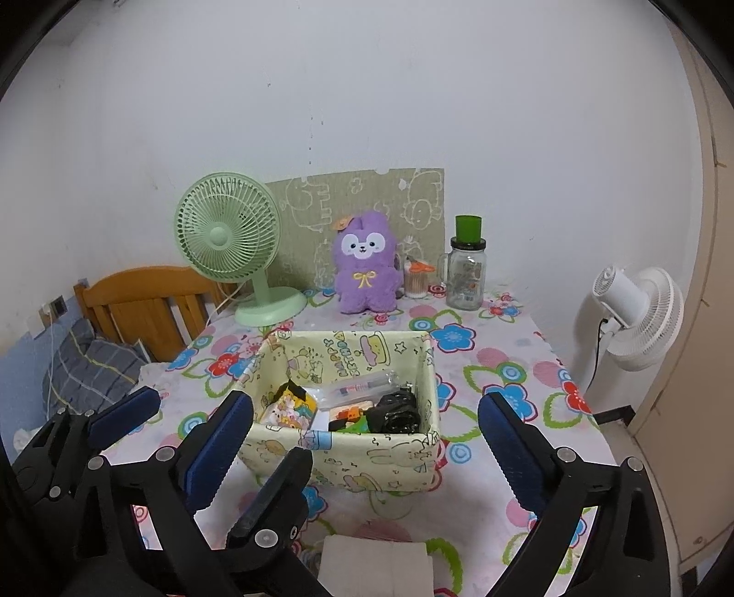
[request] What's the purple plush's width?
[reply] 124 millimeters
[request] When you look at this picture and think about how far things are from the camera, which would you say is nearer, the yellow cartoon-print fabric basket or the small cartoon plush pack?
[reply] the yellow cartoon-print fabric basket
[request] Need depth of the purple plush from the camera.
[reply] 555 millimeters
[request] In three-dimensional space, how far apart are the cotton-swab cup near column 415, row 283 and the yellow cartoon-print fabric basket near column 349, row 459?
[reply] 450 millimeters
